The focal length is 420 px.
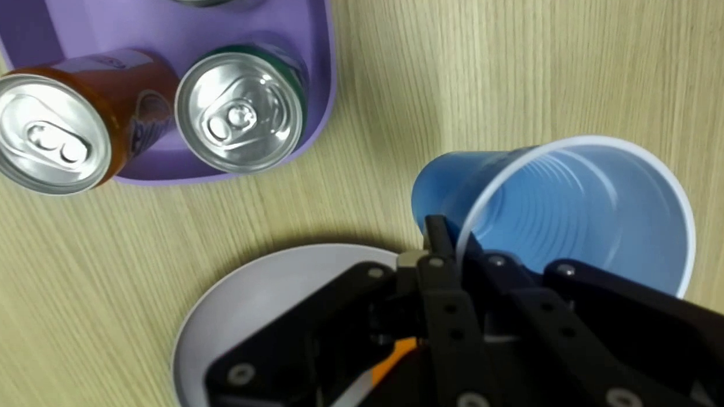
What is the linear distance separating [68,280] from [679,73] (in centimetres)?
48.3

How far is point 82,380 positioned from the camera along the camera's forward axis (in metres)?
0.368

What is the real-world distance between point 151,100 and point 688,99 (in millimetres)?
369

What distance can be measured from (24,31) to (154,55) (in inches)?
2.67

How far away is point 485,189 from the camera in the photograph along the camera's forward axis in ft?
0.466

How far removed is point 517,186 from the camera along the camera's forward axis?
237mm

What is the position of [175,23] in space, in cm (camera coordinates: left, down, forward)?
(11.6, -11.2, 26.3)

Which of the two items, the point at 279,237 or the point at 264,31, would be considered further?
the point at 279,237

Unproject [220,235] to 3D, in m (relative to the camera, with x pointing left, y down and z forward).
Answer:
(0.108, 0.025, 0.326)

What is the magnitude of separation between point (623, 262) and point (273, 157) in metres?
0.159

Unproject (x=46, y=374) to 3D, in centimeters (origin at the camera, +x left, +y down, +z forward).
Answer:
(26.6, 14.4, 36.2)

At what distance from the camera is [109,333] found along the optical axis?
35.1cm

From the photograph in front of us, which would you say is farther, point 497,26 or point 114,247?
point 114,247

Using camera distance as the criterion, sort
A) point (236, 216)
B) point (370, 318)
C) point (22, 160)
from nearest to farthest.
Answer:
point (370, 318) → point (22, 160) → point (236, 216)

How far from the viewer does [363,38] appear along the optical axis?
0.278 metres

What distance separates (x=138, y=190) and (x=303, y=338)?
261 millimetres

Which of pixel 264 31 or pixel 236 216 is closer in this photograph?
pixel 264 31

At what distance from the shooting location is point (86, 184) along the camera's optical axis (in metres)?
0.193

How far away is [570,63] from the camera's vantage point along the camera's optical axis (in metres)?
0.296

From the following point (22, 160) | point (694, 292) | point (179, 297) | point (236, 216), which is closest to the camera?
point (22, 160)

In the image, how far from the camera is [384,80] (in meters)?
0.290

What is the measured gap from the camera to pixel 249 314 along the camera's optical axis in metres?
0.352

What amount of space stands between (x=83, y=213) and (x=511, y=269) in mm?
308
